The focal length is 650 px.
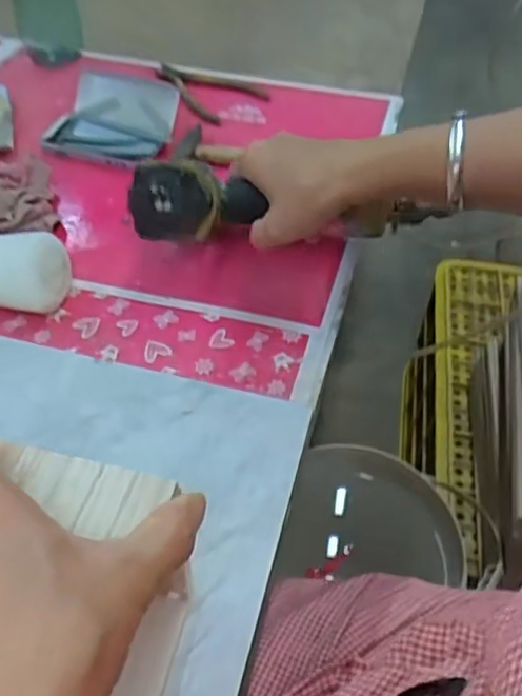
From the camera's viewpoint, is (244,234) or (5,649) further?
(244,234)

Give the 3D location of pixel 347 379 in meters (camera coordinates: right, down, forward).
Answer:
(0.190, 0.069, 1.415)

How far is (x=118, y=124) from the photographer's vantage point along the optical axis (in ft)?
2.437

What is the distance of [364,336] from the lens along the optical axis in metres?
1.483

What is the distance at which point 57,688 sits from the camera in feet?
0.623

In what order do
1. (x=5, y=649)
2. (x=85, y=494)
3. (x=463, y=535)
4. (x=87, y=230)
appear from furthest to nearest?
(x=463, y=535) → (x=87, y=230) → (x=85, y=494) → (x=5, y=649)

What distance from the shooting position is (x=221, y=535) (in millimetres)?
407

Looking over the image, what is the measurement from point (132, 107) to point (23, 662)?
67.7 cm

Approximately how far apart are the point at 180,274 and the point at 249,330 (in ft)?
0.344

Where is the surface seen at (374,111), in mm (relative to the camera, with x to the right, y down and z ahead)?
(145, -304, 825)

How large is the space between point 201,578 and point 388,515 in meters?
0.518

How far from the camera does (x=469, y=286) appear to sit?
1.155 metres

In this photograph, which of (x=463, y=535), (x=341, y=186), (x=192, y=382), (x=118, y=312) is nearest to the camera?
(x=341, y=186)

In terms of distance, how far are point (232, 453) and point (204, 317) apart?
0.146 meters

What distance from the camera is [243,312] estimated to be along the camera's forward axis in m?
0.547

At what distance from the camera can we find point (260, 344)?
525 mm

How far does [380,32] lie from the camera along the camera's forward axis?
108.7 centimetres

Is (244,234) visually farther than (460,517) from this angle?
No

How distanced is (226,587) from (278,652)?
10.9 cm

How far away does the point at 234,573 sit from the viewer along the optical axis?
395mm

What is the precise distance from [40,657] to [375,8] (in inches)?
46.67

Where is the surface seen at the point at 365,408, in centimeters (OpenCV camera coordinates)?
(22.9, 13.0, 141.3)
